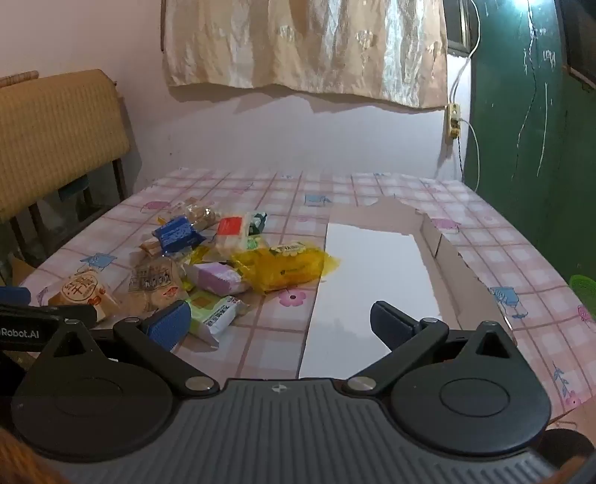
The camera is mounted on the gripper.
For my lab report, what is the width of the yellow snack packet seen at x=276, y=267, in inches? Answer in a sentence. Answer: From the image, the width of the yellow snack packet seen at x=276, y=267 is estimated at 2.0 inches.
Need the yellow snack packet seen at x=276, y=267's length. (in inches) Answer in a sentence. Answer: Measured along its longest side, the yellow snack packet seen at x=276, y=267 is about 4.3 inches.
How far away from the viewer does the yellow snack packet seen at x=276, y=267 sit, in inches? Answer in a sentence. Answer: The camera's distance to the yellow snack packet seen at x=276, y=267 comes out to 12.0 inches.
